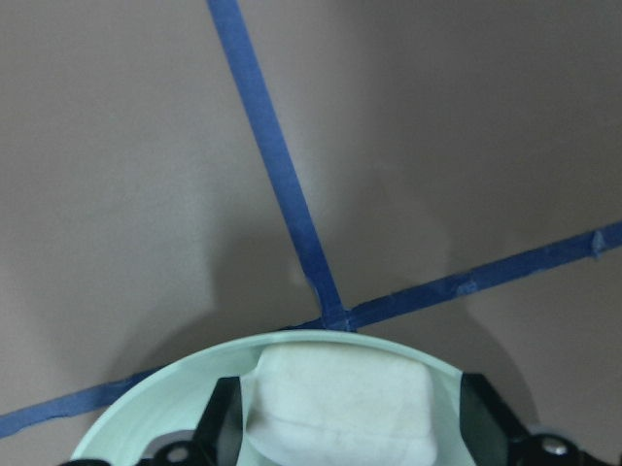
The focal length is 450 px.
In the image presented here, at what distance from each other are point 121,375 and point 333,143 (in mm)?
126

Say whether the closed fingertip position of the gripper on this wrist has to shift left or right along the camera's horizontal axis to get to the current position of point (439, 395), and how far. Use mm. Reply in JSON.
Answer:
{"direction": "right", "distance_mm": 34}

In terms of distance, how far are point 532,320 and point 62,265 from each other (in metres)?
0.186

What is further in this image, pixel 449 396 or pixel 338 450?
pixel 449 396

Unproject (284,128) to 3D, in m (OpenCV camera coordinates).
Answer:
(-0.011, -0.038, 0.163)

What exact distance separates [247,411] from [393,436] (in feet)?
0.155

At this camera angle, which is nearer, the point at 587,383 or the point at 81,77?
the point at 81,77

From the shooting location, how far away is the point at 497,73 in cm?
16.0

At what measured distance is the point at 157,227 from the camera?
17.0 cm

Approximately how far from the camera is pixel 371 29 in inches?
6.14

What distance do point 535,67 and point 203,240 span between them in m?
0.136

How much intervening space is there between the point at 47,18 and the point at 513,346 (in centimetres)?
21.2

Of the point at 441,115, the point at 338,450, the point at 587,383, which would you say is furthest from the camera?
the point at 587,383

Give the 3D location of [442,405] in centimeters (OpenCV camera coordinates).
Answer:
(4.9, 6.5, 17.1)

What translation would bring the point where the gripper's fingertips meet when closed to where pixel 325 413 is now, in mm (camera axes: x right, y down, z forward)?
(-9, -1, -18)

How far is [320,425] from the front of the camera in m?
0.141

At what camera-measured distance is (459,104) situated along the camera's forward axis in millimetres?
162

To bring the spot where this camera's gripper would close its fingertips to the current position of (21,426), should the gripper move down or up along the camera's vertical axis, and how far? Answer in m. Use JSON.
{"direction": "down", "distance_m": 0.024}

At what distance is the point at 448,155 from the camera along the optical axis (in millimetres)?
166

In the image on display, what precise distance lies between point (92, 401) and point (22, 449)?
0.131 feet

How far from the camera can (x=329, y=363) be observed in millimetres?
150

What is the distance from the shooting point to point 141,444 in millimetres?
177

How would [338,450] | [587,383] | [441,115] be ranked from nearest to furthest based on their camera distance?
[338,450] < [441,115] < [587,383]

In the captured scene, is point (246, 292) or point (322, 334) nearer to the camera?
point (322, 334)

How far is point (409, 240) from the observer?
173 mm

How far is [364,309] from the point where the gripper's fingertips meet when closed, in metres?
0.034

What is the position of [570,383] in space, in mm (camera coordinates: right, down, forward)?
(107, 62, 188)
